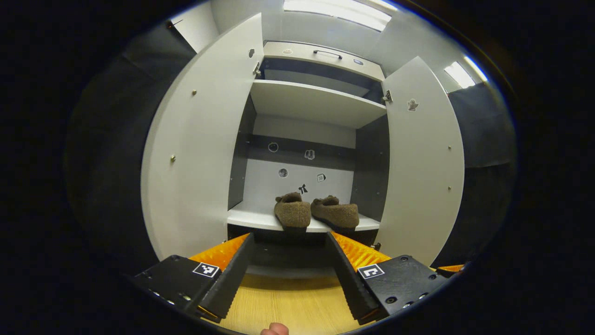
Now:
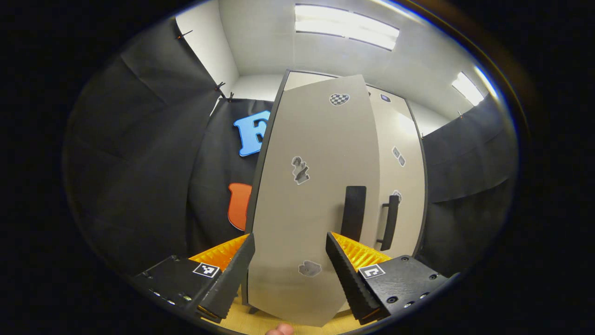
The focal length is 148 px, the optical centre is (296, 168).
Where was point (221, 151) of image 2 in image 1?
hidden
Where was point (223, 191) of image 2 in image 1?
hidden
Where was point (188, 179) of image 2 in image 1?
hidden
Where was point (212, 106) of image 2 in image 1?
hidden
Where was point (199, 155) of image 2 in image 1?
hidden
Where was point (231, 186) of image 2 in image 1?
hidden
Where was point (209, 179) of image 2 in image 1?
hidden
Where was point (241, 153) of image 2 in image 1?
hidden
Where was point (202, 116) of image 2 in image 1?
hidden
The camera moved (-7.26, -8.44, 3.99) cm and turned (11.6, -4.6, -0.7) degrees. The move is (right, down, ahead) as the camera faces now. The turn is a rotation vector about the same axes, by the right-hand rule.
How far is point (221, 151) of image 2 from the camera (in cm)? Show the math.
In image 1: hidden, so can't triangulate
Estimated depth ≈ 84.7 cm
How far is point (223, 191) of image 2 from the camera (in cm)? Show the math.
In image 1: hidden, so can't triangulate
Estimated depth ≈ 77.5 cm
